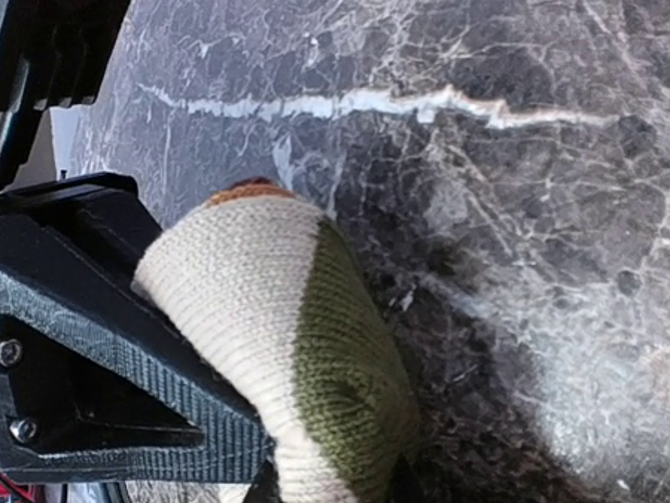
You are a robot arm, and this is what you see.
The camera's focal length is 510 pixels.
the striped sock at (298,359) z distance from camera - 7 centimetres
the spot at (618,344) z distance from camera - 6 centimetres
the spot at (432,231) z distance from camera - 9 centimetres
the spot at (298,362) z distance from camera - 7 centimetres
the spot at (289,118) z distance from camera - 14 centimetres
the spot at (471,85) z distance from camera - 9 centimetres
